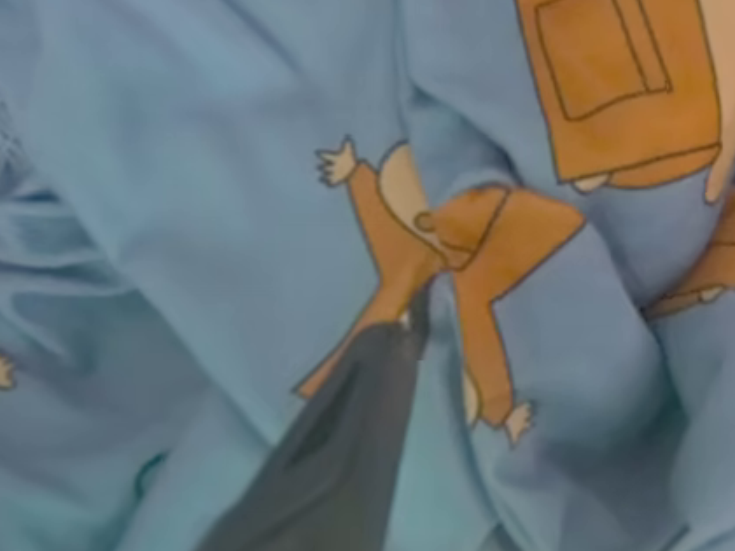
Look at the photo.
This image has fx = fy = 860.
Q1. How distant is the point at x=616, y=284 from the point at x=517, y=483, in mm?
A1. Approx. 26 mm

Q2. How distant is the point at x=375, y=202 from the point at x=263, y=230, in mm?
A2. Approx. 16 mm

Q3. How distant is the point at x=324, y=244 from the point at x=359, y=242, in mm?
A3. Approx. 5 mm

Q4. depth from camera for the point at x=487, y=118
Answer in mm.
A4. Approx. 104 mm

